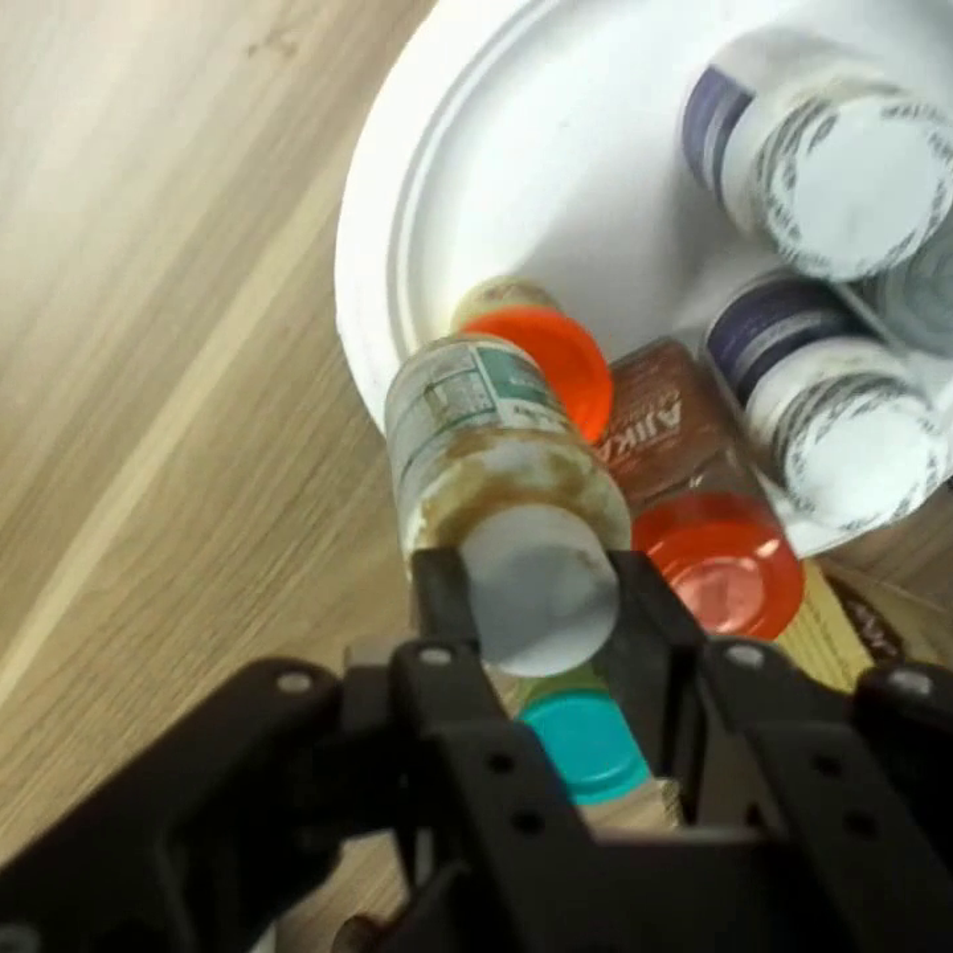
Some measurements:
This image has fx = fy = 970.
(1) Give your best guess for how wide the white bottle at (822, 154) is. No need to be exact. Spell it out.
Solution: Forty-three millimetres.
